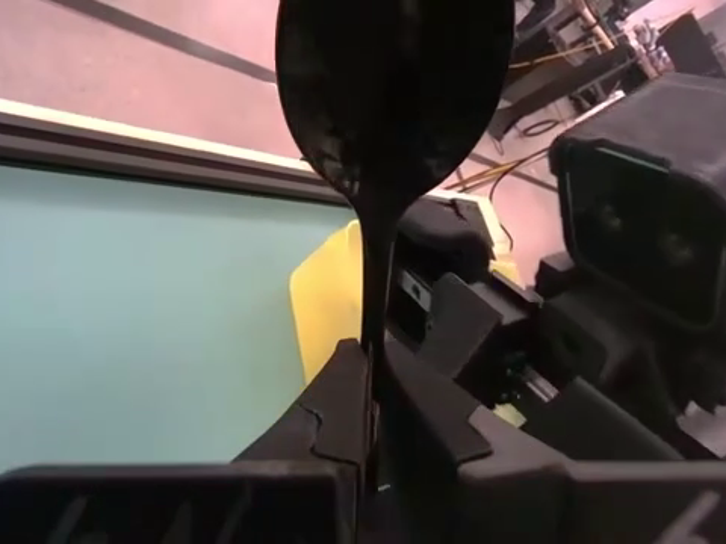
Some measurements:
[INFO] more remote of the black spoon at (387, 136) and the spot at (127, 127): the spot at (127, 127)
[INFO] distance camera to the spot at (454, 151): 84 millimeters
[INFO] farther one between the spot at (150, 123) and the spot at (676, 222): the spot at (150, 123)
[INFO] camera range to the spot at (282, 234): 361 millimeters
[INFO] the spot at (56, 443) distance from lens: 204 millimeters
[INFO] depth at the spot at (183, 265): 289 millimeters
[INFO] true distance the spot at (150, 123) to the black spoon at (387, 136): 1503 millimeters
